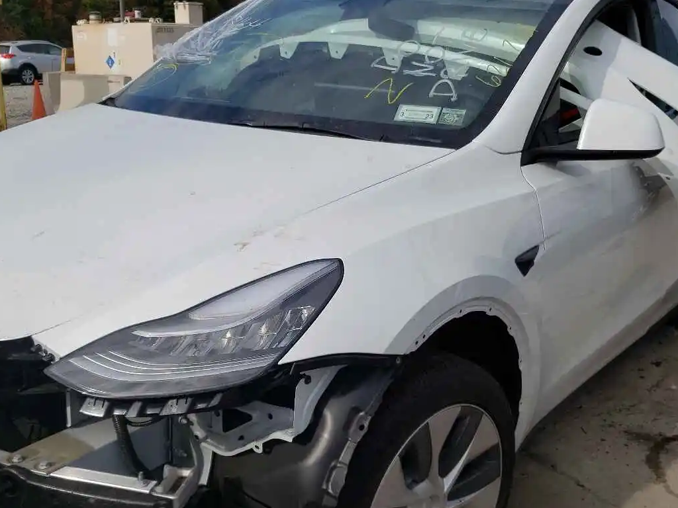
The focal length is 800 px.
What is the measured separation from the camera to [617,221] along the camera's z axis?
103 inches

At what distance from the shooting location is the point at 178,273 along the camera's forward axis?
1668 millimetres

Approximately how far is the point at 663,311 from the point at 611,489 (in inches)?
33.6

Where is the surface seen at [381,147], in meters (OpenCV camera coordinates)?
(0.11, -0.28, 2.17)

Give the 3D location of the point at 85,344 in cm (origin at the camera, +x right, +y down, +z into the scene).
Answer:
(-50, 18, 155)

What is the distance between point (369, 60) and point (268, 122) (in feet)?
1.43

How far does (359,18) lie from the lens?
2.88 m

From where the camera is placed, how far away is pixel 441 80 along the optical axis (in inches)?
96.3

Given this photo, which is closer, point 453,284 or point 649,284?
point 453,284

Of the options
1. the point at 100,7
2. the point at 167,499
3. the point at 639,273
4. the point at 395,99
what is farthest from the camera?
the point at 100,7

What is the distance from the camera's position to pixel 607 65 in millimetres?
2650

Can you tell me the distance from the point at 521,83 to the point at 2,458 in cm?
170

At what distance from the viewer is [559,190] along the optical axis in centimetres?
233

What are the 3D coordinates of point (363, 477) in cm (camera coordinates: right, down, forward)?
(5, 47, 166)

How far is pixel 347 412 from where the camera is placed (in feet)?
5.32

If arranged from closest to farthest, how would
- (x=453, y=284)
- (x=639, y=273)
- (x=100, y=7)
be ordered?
(x=453, y=284) < (x=639, y=273) < (x=100, y=7)

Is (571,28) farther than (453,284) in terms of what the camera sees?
Yes

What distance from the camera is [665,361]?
12.7 feet

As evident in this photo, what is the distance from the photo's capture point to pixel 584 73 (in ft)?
8.64

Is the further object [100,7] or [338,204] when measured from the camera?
[100,7]

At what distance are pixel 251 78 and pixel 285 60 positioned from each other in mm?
138

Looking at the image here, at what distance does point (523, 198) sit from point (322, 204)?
0.63m

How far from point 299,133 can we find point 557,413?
1693 millimetres
